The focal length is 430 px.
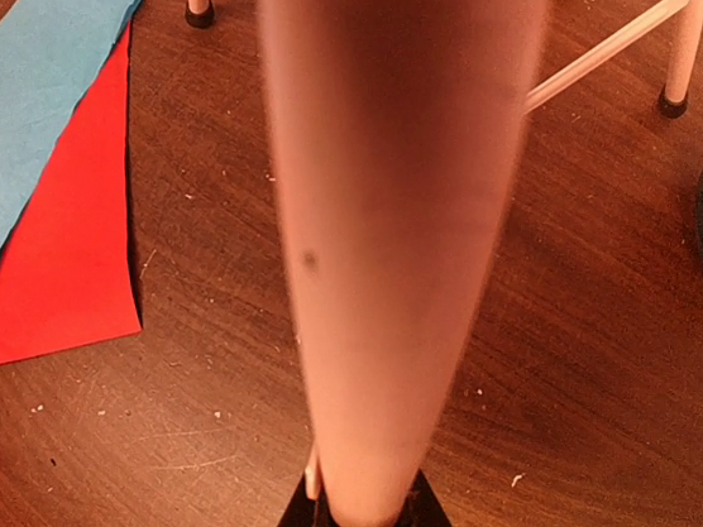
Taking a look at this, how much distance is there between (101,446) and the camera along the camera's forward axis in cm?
19.7

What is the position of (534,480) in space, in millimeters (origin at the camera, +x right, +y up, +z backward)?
(88, -107, -178)

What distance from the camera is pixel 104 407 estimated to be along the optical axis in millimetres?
202

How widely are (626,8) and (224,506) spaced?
0.417 m

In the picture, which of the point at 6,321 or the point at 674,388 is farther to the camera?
the point at 6,321

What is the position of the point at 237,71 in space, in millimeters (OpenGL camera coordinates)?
(-72, 118, -242)

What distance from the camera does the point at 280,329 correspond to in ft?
0.672

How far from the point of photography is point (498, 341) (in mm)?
195

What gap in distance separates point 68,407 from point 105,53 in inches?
9.67

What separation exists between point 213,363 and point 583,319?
7.36 inches

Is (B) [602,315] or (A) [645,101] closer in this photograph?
(B) [602,315]

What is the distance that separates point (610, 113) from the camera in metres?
0.217

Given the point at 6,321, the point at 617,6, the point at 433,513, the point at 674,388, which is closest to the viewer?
the point at 433,513

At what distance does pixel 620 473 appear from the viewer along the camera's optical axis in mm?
173

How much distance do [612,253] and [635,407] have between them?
0.083 metres

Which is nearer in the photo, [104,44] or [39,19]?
[104,44]

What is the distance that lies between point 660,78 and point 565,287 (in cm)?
17.3

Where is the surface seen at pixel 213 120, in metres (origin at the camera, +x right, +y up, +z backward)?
(-0.082, 0.084, -0.235)

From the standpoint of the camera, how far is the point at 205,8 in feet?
0.795

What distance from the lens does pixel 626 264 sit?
197mm

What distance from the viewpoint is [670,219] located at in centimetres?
20.0

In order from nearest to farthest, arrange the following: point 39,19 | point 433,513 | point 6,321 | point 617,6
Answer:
point 433,513, point 6,321, point 617,6, point 39,19

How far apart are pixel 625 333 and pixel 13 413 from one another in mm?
363
